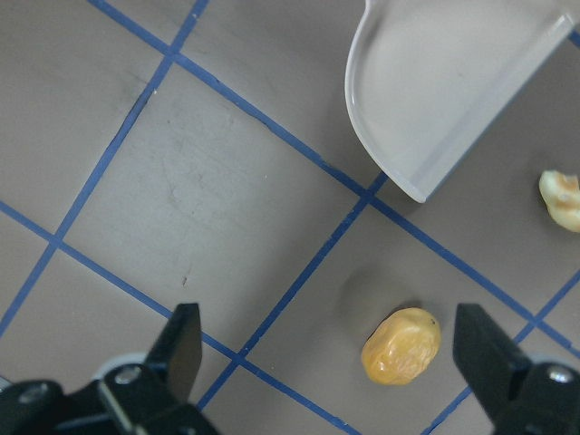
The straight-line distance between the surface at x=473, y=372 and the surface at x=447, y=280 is 34.2 cm.
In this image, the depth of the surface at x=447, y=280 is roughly 45.0 cm.
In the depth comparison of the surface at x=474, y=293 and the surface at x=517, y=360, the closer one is the surface at x=517, y=360.
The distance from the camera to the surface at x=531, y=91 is 41.3 cm.
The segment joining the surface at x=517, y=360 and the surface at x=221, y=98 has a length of 36.2 cm.
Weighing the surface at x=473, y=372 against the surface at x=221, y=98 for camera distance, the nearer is the surface at x=473, y=372.
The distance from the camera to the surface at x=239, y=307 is 45.3 cm.
